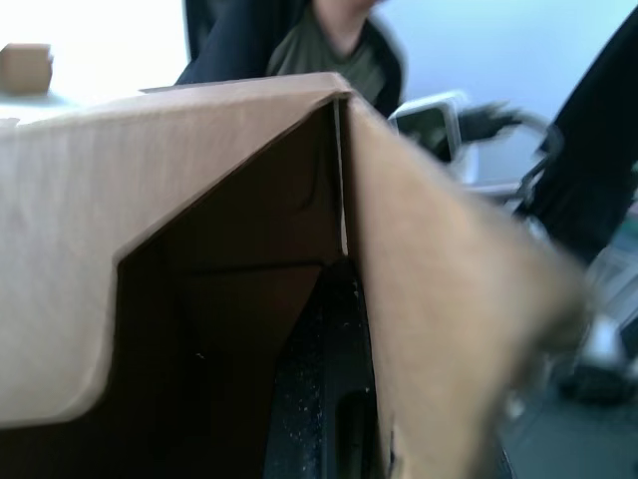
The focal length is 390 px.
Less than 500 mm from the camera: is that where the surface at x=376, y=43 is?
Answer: No
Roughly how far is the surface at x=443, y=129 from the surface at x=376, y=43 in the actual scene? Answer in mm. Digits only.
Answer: 739
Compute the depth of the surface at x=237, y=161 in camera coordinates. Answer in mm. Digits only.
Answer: 54
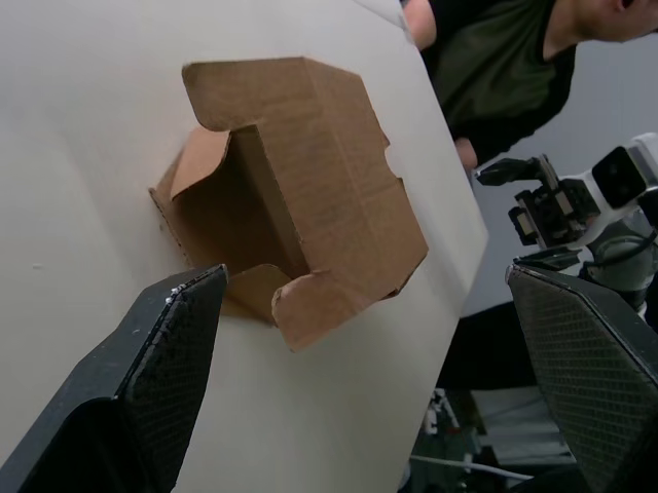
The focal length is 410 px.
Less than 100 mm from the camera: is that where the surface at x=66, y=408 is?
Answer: Yes
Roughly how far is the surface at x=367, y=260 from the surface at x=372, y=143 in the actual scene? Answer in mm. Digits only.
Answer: 67
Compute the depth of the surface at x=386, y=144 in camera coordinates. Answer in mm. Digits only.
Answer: 218
